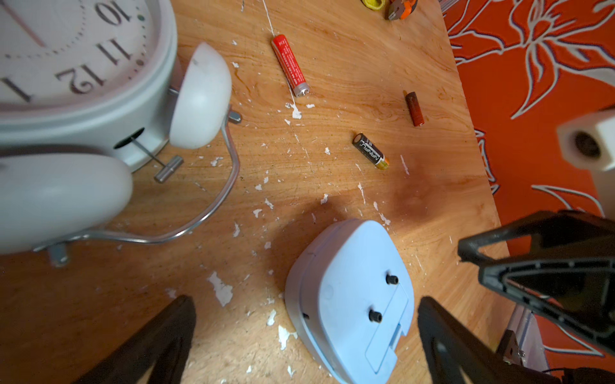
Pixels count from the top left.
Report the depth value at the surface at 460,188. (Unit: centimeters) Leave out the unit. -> 39.8
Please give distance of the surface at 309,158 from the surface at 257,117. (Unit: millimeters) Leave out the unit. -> 54
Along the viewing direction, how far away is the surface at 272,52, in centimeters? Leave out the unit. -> 18.8
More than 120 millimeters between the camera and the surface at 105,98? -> No
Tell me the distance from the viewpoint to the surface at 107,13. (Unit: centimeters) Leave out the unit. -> 8.3
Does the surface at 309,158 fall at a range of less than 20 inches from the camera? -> Yes
